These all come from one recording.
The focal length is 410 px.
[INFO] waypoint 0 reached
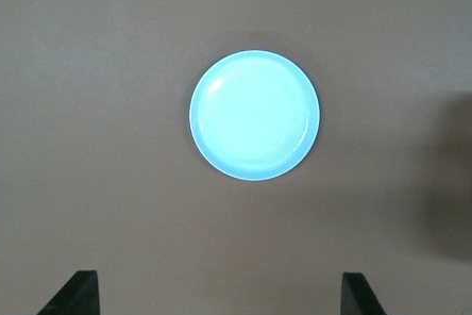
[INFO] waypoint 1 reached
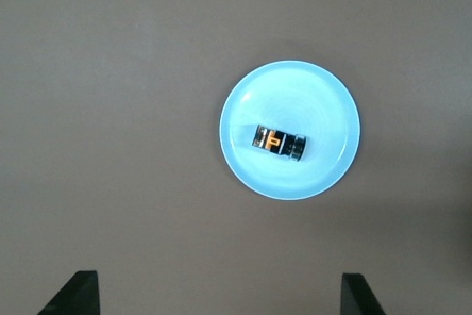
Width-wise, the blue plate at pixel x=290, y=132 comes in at 18.8 centimeters.
